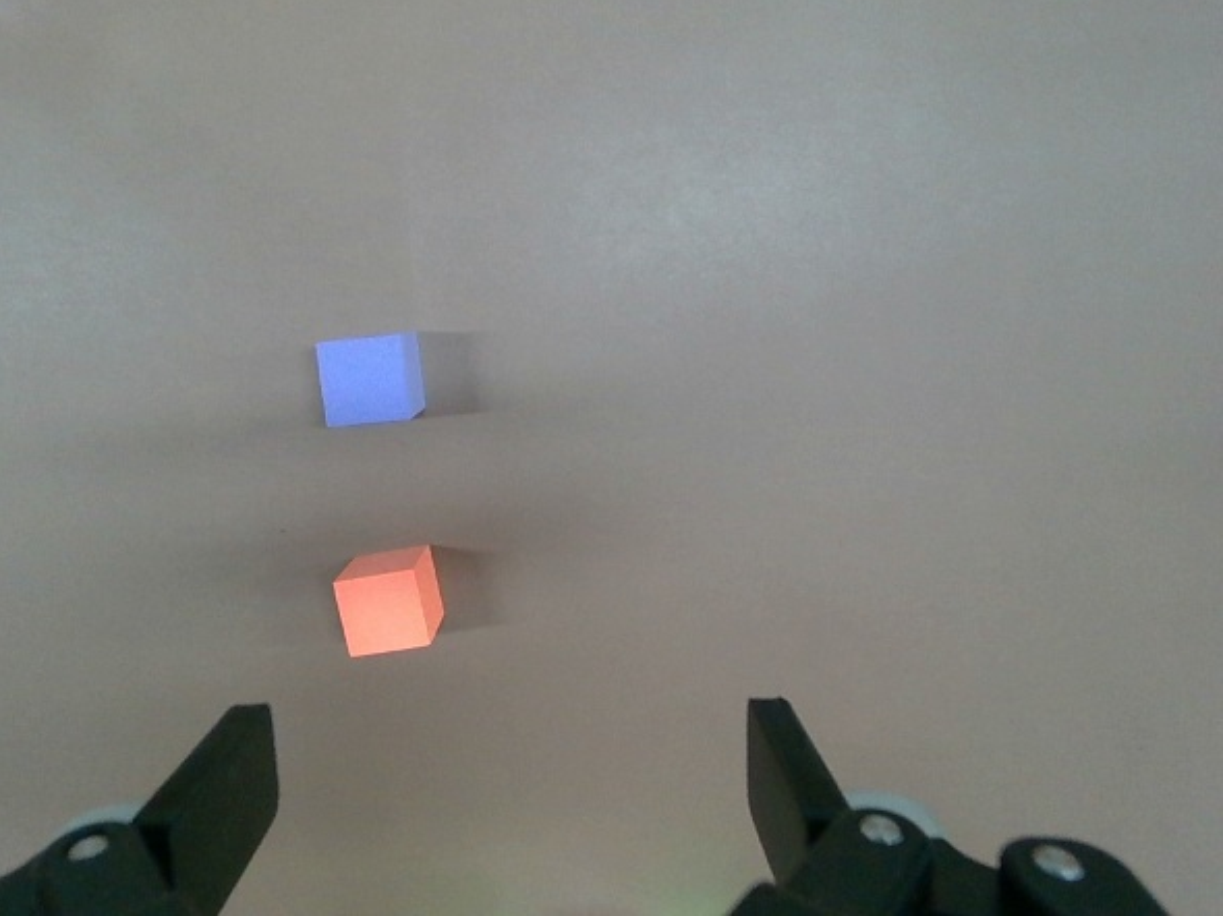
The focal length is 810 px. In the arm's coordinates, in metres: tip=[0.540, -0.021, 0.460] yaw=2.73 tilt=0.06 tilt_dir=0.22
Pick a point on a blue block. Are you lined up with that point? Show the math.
Blue block: pixel (367, 371)
Where the gripper would land: (575, 407)
Offset right in the image ≈ -0.143 m
Offset up in the image ≈ 0.033 m
Image right, in the arm's axes = (cos(yaw), sin(yaw)) = (cos(2.73), sin(2.73)) = (-0.916, 0.400)
Image up, in the arm's axes = (-sin(yaw), cos(yaw)) = (-0.400, -0.916)
Move = offset right × image right + offset up × image up = -0.143 × (-0.916, 0.400) + 0.033 × (-0.400, -0.916) = (0.118, -0.087) m
Target = tip + move = (0.540, -0.021) + (0.118, -0.087) = (0.658, -0.108) m
Length of the move = √(0.118² + (-0.087)²) = 0.147 m
Lined up (within 0.02 m)? 0.147 ≥ 0.02, so no
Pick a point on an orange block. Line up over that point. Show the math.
Orange block: pixel (386, 593)
Where the gripper would land: (575, 407)
Offset right in the image ≈ -0.138 m
Offset up in the image ≈ -0.130 m
Image right, in the arm's axes = (cos(yaw), sin(yaw)) = (cos(2.73), sin(2.73)) = (-0.916, 0.400)
Image up, in the arm's axes = (-sin(yaw), cos(yaw)) = (-0.400, -0.916)
Move = offset right × image right + offset up × image up = -0.138 × (-0.916, 0.400) + (-0.130) × (-0.400, -0.916) = (0.178, 0.064) m
Target = tip + move = (0.540, -0.021) + (0.178, 0.064) = (0.718, 0.043) m
Length of the move = √(0.178² + 0.064²) = 0.189 m
Lined up before the move (within 0.02 m)? 0.189 ≥ 0.02, so no
